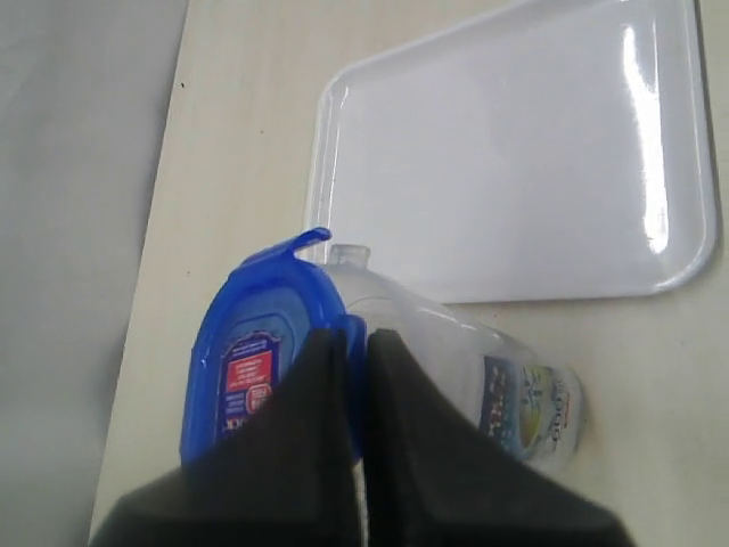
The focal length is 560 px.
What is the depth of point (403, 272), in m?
0.37
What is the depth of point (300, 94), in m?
0.49
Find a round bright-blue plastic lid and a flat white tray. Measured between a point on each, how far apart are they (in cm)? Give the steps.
Round bright-blue plastic lid: at (251, 341), depth ≈ 15.0 cm
Flat white tray: at (513, 148), depth ≈ 33.8 cm
Offset across the image ≈ 14.7 cm
Depth offset = 33.8 - 15.0 = 18.8 cm
Straight-line distance = √(offset across the image² + depth offset²) = √(14.7² + 18.8²) = 23.9 cm
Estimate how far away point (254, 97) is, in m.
0.53
